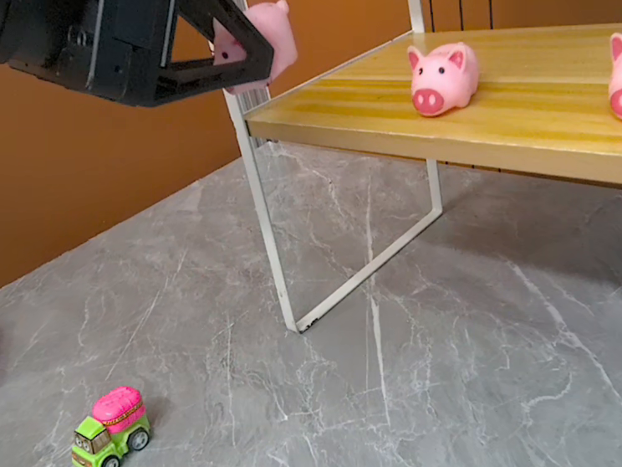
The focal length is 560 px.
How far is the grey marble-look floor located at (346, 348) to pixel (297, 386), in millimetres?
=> about 47 mm
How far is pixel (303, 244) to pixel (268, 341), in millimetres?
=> about 144 mm
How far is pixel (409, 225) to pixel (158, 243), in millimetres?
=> about 290 mm
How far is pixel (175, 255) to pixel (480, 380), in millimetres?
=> about 370 mm
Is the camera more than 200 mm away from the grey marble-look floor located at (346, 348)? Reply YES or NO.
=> YES
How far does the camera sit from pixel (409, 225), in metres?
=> about 0.546 m
